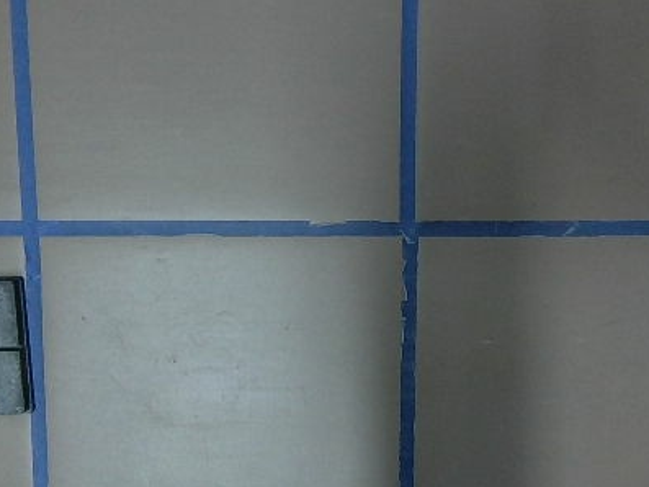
> Please tell me the depth of the surface at (136, 164) as seen from the camera. [centimeters] Roughly is fine. Just the number.
48
> Could you tell me how far apart the surface at (136, 164) and the surface at (229, 375) really are? [centimeters] Roughly is fine. Just the number.
15
> depth of the surface at (234, 386)
[centimeters] Roughly is fine. Just the number.
49
> Say the depth of the surface at (594, 383). [centimeters] Roughly is fine. Just the number.
49
